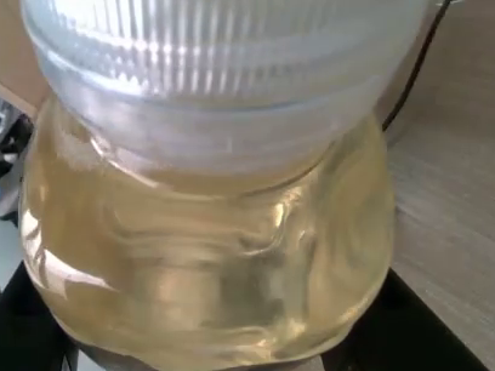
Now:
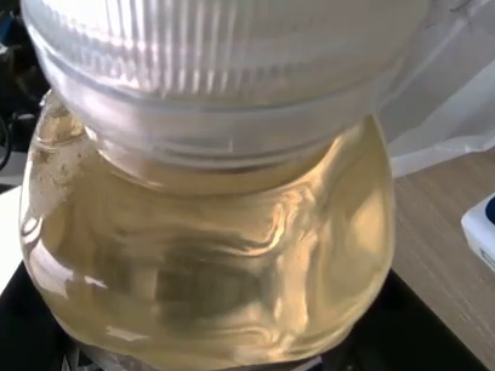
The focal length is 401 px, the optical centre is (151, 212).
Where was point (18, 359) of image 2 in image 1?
on the gripper
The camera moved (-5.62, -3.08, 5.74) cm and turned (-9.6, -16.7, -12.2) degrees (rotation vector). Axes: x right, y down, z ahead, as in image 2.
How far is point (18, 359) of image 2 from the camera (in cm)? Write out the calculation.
Same point in image 1: it moves with the camera, so can't triangulate
Depth ≈ 7.3 cm
